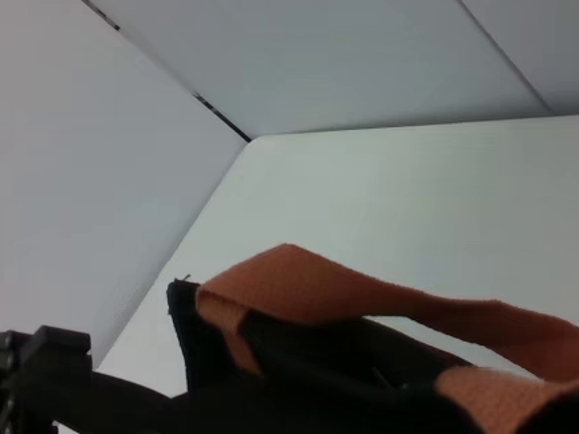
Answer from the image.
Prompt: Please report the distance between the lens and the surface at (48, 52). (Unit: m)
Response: 0.744 metres.

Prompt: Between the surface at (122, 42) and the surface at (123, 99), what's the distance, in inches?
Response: 2.1 inches.

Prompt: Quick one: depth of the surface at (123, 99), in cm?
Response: 78.6 centimetres.

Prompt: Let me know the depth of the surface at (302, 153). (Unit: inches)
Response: 29.4 inches.

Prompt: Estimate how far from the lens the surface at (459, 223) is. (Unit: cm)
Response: 52.3 centimetres.

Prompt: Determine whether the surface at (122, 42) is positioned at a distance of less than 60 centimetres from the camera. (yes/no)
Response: No.

